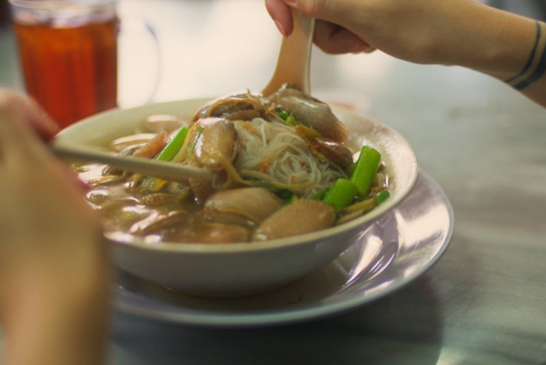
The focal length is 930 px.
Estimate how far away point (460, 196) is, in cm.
68.0
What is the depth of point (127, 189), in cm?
54.5
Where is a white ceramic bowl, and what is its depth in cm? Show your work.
Location: (253, 254)
Opposite edges: (108, 238), (406, 194)
Span in pixels = √((406 - 108)² + (238 - 194)²) = 301 px
True span ≈ 15.2 cm
Distance = focal length · true span / span in pixels = 930 · 15.2 / 301 = 47.0 cm
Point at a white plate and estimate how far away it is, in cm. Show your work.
Location: (327, 284)
Opposite edges: (119, 309), (450, 232)
Span in pixels = √((450 - 119)² + (309 - 232)²) = 340 px
True span ≈ 18.7 cm
Distance = focal length · true span / span in pixels = 930 · 18.7 / 340 = 51.1 cm
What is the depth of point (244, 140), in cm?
54.4
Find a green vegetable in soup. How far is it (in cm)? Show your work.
Location: (366, 170)
Opposite edges: (360, 196), (371, 147)
Span in pixels = √((371 - 360)² + (196 - 147)²) = 50 px
True span ≈ 3.0 cm
Distance = focal length · true span / span in pixels = 930 · 3.0 / 50 = 55.8 cm
